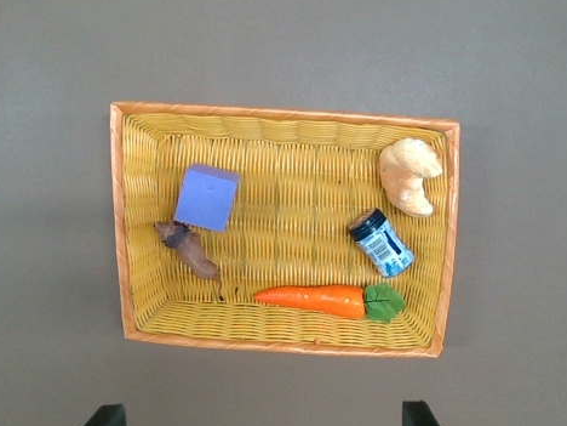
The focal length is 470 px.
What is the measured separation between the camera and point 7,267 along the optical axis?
2.054ft

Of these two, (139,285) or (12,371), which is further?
(12,371)

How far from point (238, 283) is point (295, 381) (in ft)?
0.514

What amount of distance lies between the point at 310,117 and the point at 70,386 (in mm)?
489

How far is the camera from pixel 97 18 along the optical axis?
0.586m

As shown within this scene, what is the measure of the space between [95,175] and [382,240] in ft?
1.217

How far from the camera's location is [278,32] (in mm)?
577

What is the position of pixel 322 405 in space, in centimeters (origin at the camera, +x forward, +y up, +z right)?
(63.0, -26.5, 5.4)

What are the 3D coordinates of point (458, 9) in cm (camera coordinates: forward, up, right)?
(56.5, 24.3, 21.0)

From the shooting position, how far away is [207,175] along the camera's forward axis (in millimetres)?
537

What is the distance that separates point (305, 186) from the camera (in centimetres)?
59.5

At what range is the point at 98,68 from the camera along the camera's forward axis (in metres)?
0.592

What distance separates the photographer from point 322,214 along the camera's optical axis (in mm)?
599

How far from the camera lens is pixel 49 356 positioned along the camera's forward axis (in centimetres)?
63.9

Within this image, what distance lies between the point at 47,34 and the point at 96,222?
0.776 ft

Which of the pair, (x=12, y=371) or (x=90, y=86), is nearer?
(x=90, y=86)

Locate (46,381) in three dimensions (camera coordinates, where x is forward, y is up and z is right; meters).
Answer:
(0.643, -0.234, -0.328)

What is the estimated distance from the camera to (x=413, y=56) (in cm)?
57.4

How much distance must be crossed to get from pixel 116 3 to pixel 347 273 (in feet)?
1.434

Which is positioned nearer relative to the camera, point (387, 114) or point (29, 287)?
point (387, 114)

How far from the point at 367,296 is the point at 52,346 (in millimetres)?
431
